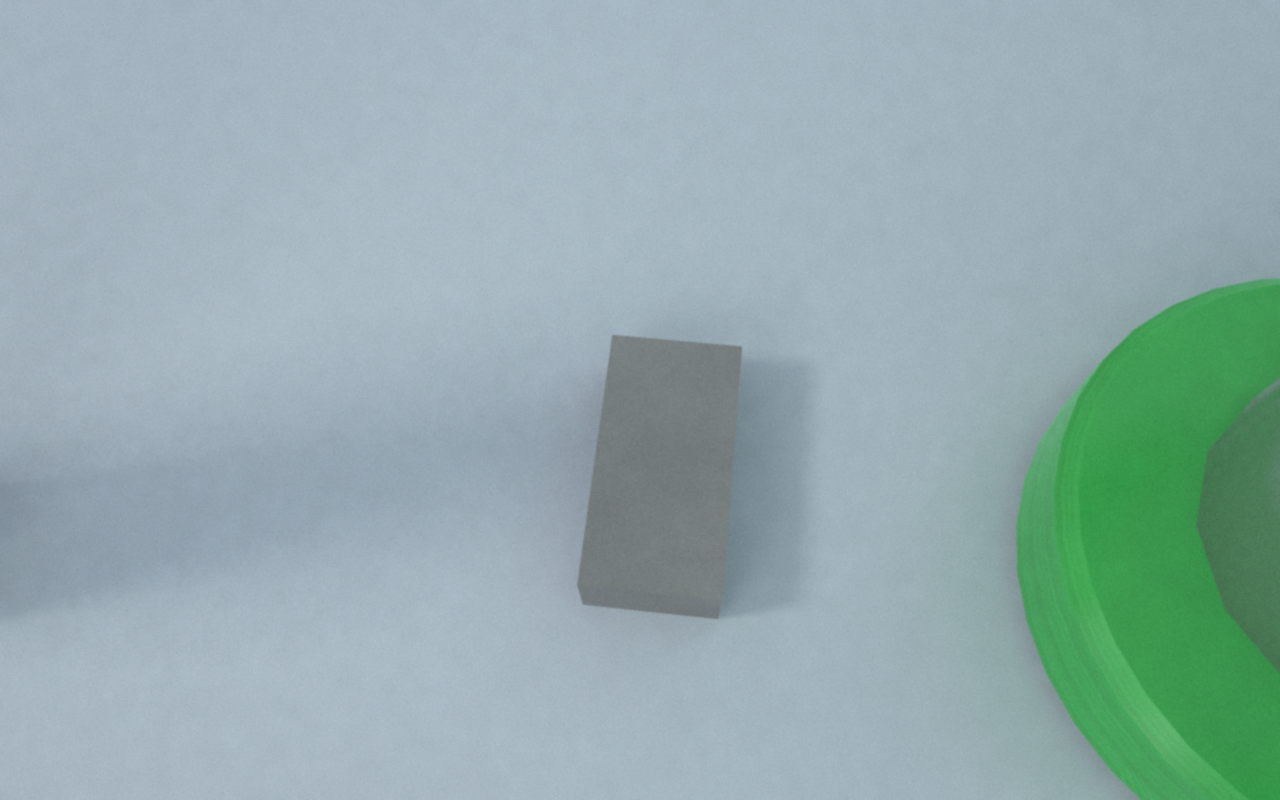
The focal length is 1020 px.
Q1. What is the direct line distance between point (x=615, y=518) and point (x=1232, y=306)?
[a] 16 centimetres
[b] 11 centimetres
A1. [a] 16 centimetres

Q2. Guess how far the block seen at (x=662, y=478) is from the lens.
[a] 47 centimetres
[b] 172 centimetres
[c] 90 centimetres
[d] 25 centimetres
A2. [d] 25 centimetres

Q3. Say the depth of point (x=1150, y=744).
[a] 21 centimetres
[b] 11 centimetres
A3. [a] 21 centimetres

